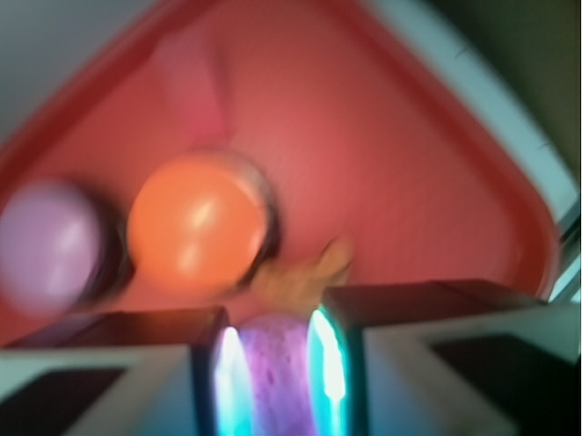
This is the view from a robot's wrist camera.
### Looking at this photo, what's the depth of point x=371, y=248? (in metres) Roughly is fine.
0.19 metres.

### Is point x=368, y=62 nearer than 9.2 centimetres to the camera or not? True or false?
False.

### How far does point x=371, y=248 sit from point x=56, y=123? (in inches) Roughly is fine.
9 inches.

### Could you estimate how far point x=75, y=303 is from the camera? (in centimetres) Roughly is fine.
17 centimetres.

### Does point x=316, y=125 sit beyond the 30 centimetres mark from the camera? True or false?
False.

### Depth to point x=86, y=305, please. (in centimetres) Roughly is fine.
18 centimetres.

